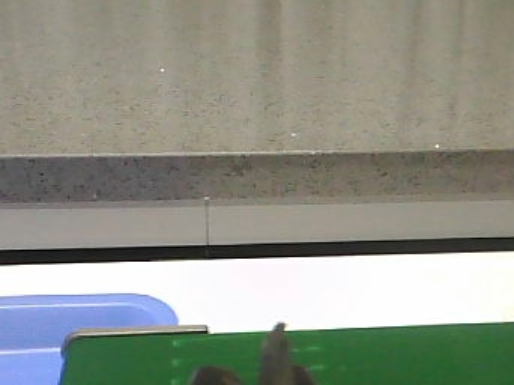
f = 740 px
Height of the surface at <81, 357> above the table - 2.9 inches
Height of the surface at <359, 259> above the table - 0.0 inches
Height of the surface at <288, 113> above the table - 3.6 inches
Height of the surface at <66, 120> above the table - 3.7 inches
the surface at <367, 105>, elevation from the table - 3.6 inches
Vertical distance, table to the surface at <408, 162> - 3.3 inches
